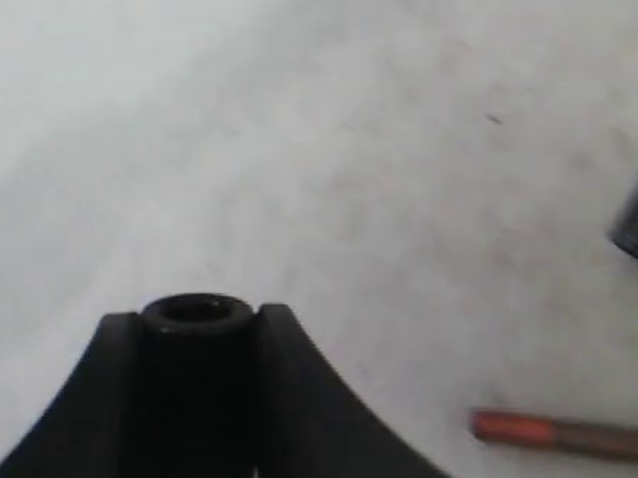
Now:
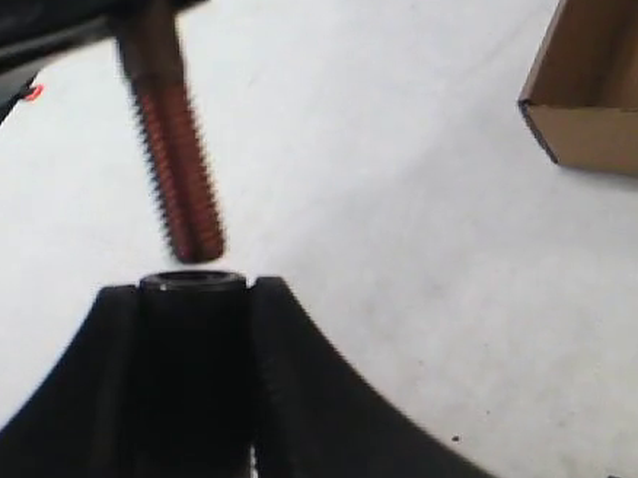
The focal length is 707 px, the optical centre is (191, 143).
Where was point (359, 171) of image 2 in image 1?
out of view
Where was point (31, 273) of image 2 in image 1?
out of view
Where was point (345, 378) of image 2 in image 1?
on the gripper
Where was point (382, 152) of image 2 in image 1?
out of view
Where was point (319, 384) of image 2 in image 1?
on the gripper
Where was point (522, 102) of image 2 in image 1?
out of view
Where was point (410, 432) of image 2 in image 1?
on the gripper
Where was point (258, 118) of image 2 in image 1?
out of view
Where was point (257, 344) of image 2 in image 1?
on the gripper
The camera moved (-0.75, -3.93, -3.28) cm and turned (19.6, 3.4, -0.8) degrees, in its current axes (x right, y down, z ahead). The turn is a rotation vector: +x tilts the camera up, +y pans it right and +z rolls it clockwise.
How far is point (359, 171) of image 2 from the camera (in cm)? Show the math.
Same point in image 1: out of view, so can't triangulate
Estimated depth ≈ 39.9 cm
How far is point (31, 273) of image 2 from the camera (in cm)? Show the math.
Same point in image 1: out of view, so can't triangulate
Estimated depth ≈ 53.6 cm
